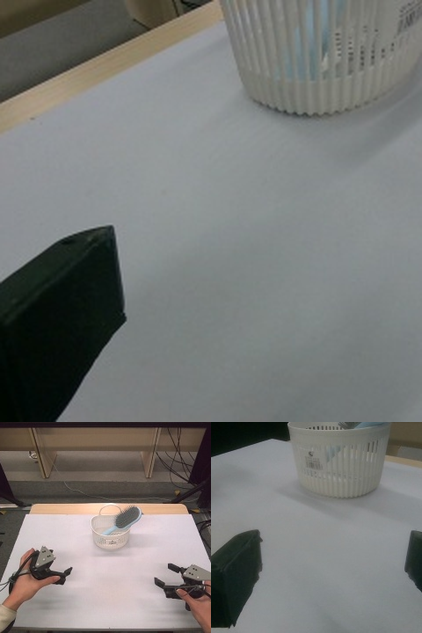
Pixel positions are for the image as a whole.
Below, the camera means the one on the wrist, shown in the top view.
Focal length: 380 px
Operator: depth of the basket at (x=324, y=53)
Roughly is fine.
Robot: Looks like 22 centimetres.
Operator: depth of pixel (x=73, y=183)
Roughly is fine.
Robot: Looks like 28 centimetres.
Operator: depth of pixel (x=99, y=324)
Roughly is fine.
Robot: Looks like 8 centimetres.
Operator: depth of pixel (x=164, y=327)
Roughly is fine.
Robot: Looks like 19 centimetres.
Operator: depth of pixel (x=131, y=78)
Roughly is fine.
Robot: Looks like 36 centimetres.
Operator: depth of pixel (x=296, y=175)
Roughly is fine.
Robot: Looks like 23 centimetres.
